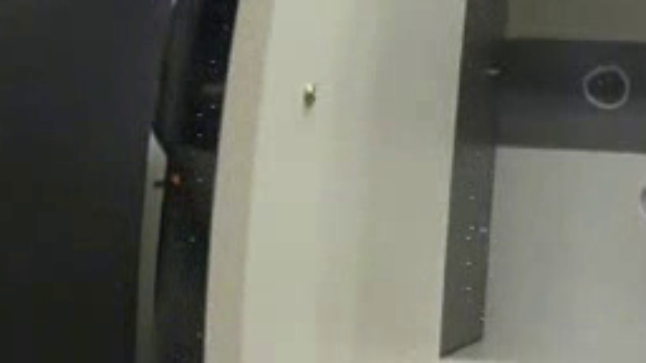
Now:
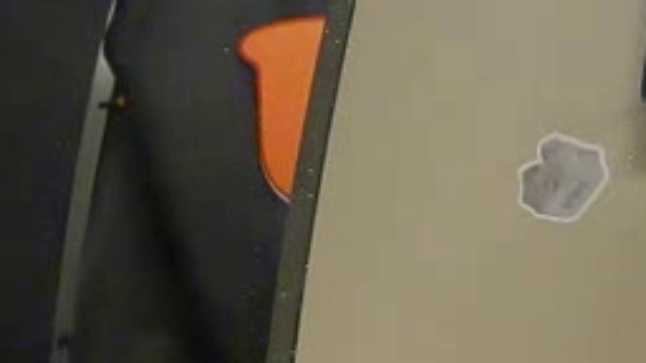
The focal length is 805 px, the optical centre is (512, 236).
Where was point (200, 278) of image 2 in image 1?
hidden
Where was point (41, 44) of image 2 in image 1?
[91, 129]
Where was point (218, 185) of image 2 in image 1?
hidden
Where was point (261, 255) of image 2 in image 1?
hidden
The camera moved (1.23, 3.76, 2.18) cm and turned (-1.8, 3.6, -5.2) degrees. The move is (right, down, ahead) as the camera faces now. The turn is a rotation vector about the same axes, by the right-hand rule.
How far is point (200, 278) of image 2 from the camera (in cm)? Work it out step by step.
Same point in image 1: hidden, so can't triangulate
Estimated depth ≈ 101.8 cm
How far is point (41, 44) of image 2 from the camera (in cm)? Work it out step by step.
Same point in image 1: (91, 129)
Lens distortion: too large to triangulate
Estimated depth ≈ 90.3 cm
